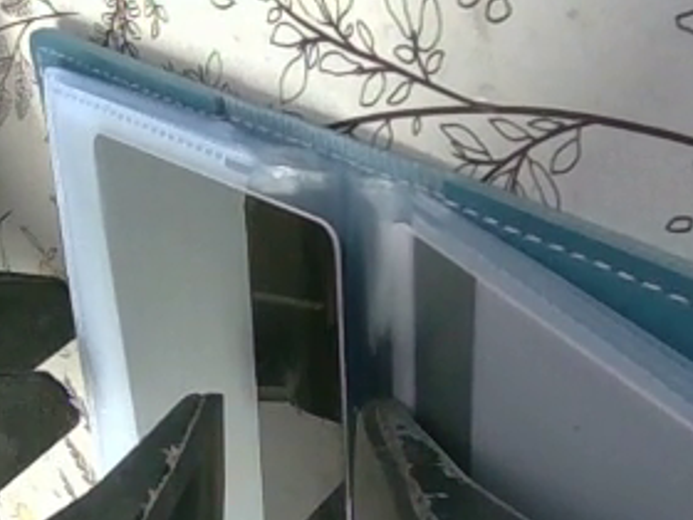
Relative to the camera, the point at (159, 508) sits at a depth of 3.8 inches.
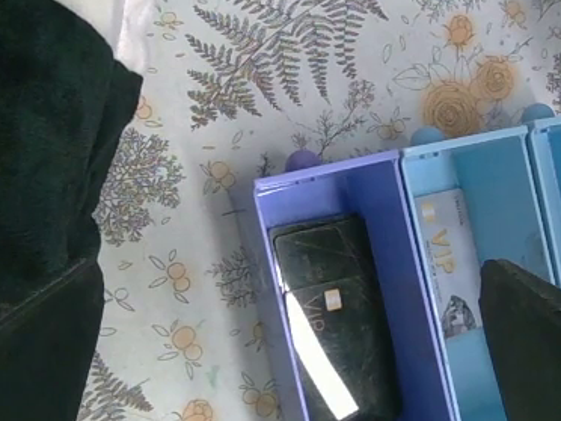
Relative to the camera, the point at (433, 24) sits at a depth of 16.1 inches.
